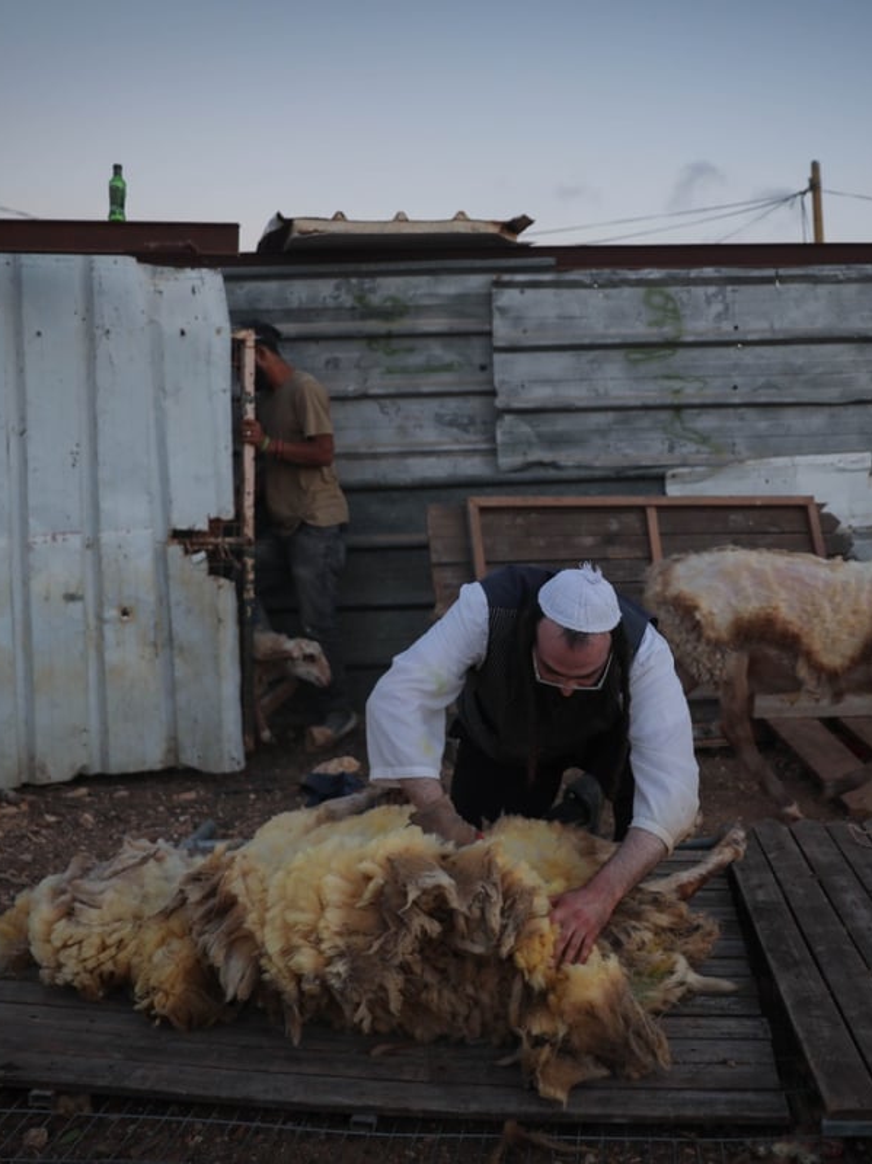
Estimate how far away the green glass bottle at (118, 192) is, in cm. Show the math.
Endpoints: (117, 163), (117, 222)
Actual size ≈ 38.1 cm
Size in pixels = 222 − 163 = 59 px
Focal length ≈ 1100 px
Distance = focal length × actual size / size in pixels = 1100 × 38.1 / 59 = 710.3 cm
